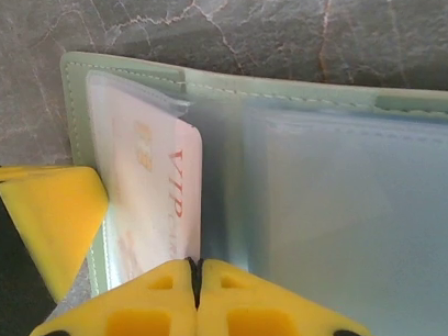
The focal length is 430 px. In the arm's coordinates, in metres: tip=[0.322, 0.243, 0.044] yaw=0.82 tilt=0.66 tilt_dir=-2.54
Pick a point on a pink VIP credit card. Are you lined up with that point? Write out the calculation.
Pink VIP credit card: pixel (147, 150)
Where the gripper would land if lowered straight down: (248, 240)
Offset right in the picture ≈ -0.030 m
Offset up in the picture ≈ 0.019 m
Picture right, in the arm's axes = (cos(yaw), sin(yaw)) = (cos(0.82), sin(0.82)) = (0.682, 0.731)
Picture up, in the arm's axes = (-sin(yaw), cos(yaw)) = (-0.731, 0.682)
Move = offset right * picture right + offset up * picture up = -0.030 * (0.682, 0.731) + 0.019 * (-0.731, 0.682) = (-0.034, -0.009) m
New position = tip + move = (0.322, 0.243) + (-0.034, -0.009) = (0.288, 0.234) m
Distance to move = sqrt((-0.034)^2 + (-0.009)^2) = 0.035 m
Lined up (within 0.02 m)? 0.035 >= 0.02, so no
